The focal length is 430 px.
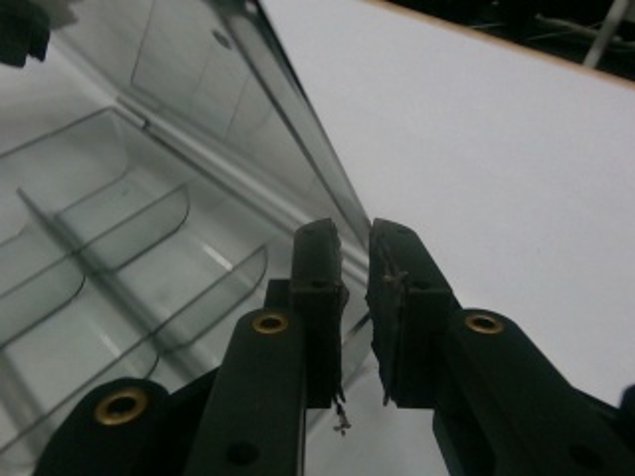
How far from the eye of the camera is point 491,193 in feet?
0.847

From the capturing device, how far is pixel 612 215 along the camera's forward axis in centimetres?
24.8

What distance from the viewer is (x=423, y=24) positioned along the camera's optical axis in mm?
411

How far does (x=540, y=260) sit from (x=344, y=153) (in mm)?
130

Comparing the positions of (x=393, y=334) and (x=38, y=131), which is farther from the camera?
(x=38, y=131)

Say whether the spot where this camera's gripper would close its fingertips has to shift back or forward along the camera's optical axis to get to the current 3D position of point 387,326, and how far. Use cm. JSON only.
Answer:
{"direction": "back", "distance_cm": 2.6}

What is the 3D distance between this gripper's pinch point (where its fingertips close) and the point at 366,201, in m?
0.142

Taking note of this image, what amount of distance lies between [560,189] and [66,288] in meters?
0.279

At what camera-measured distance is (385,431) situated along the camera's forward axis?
0.168m

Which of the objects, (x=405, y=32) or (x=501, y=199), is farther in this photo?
(x=405, y=32)

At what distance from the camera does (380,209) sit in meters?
0.247

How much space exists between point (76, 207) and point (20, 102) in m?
0.138

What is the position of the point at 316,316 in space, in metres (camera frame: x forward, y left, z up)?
(0.078, 0.000, -0.014)

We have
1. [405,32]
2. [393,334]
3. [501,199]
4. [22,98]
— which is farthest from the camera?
[405,32]

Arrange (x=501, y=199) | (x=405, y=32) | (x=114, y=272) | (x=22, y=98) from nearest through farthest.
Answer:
(x=114, y=272) → (x=501, y=199) → (x=22, y=98) → (x=405, y=32)

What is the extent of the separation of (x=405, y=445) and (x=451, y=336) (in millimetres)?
113

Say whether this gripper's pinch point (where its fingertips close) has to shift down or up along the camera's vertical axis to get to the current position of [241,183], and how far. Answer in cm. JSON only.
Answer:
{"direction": "up", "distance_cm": 3.9}

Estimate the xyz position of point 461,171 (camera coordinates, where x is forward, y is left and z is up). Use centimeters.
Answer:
(27.0, -8.9, 4.1)

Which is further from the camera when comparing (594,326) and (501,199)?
(501,199)

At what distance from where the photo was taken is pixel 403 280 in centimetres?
8.1

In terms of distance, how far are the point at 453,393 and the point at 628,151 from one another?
0.295 metres

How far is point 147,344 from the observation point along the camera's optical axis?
18.7 cm

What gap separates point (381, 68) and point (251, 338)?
33.0cm

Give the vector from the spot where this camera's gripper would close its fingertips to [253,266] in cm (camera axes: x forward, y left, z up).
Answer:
(10.4, 3.9, -0.8)

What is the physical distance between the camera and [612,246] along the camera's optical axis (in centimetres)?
23.2

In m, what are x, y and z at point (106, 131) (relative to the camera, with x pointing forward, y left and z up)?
(0.290, 0.144, 0.073)

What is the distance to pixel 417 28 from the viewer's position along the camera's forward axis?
0.406 metres
